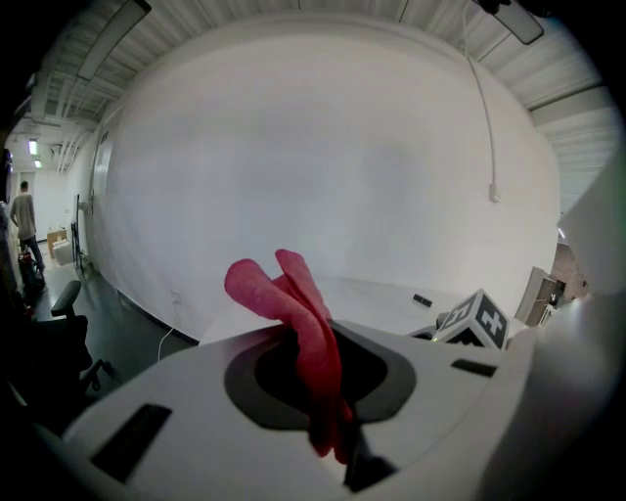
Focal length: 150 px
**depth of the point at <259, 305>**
Roughly 90 mm.

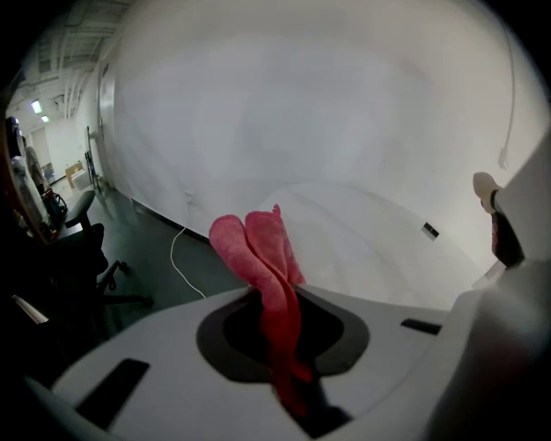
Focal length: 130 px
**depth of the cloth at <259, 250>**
Roughly 104 mm.

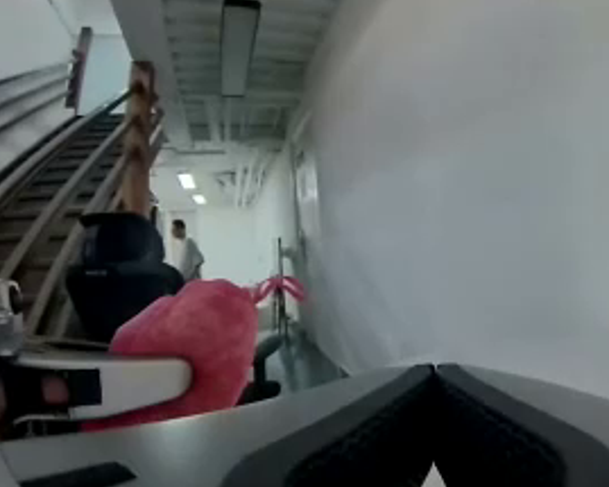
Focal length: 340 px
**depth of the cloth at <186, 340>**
Roughly 235 mm.

